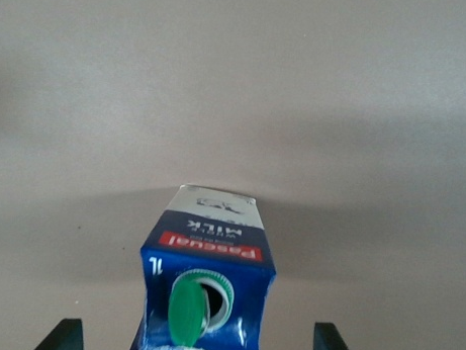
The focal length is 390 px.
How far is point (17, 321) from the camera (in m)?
0.414
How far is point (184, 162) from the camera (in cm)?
37.9
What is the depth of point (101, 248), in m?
0.397
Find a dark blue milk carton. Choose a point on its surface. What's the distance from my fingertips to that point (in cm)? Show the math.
Where the fingertips would meet: at (198, 343), depth ~ 16.4 cm
Dark blue milk carton: at (207, 262), depth ~ 20.2 cm
Forward = object depth - fingertip depth = 20.2 - 16.4 = 3.8 cm
Right of the fingertips ~ 0.2 cm
Down from the fingertips ~ -2.8 cm
Total distance = sqrt(forward**2 + right**2 + down**2) = sqrt(3.8**2 + 0.2**2 + (-2.8)**2) = 4.7 cm
